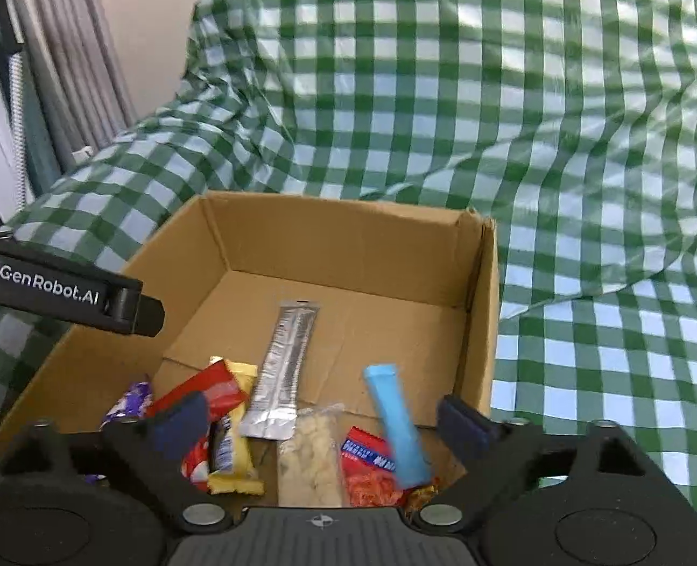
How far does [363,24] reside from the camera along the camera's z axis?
0.48m

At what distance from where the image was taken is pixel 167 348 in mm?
340

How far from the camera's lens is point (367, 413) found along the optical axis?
0.28 metres

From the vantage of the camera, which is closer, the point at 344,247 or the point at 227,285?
the point at 344,247

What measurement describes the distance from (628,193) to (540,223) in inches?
5.30

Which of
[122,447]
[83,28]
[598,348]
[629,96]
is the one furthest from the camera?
[83,28]

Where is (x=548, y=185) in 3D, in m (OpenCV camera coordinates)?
(0.243, -0.120, 0.437)

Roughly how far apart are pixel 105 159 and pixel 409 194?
1.215 ft

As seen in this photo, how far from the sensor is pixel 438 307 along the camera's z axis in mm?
360

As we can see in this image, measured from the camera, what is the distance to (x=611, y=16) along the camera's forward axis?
1.211ft

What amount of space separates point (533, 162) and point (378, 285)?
242mm

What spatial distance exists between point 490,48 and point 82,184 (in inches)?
20.88

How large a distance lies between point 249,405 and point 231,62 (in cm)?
53.1

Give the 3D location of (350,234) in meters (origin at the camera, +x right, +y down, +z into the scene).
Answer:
(0.002, -0.041, 0.343)

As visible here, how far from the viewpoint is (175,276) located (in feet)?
1.13

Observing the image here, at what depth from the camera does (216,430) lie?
0.845 feet

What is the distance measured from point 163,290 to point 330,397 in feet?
0.57

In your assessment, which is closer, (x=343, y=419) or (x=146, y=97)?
(x=343, y=419)

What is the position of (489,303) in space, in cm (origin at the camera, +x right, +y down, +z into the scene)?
(8.4, 1.1, 23.0)

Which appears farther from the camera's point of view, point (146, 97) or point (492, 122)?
point (146, 97)

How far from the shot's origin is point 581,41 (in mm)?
403

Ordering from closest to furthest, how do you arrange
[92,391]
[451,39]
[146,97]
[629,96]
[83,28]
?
[92,391]
[629,96]
[451,39]
[83,28]
[146,97]

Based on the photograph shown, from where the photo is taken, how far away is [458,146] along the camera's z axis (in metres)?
0.50
